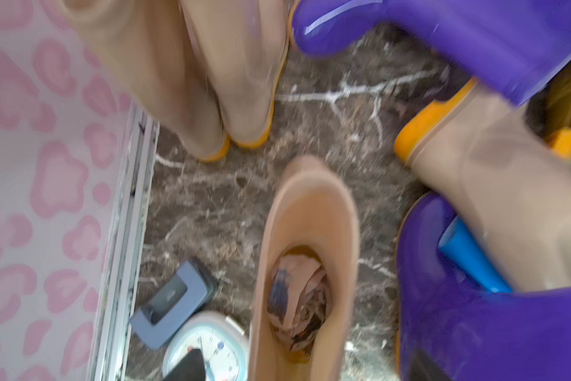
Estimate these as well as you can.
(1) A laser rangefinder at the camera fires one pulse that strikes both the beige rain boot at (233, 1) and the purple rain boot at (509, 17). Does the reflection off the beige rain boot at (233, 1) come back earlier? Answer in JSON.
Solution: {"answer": "yes"}
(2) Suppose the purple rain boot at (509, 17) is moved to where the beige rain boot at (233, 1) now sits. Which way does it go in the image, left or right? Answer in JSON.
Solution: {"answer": "left"}
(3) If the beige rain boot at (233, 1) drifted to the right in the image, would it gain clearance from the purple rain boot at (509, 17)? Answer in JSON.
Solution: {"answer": "no"}
